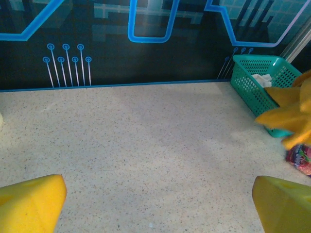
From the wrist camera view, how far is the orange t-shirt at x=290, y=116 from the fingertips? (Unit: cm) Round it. 44 cm
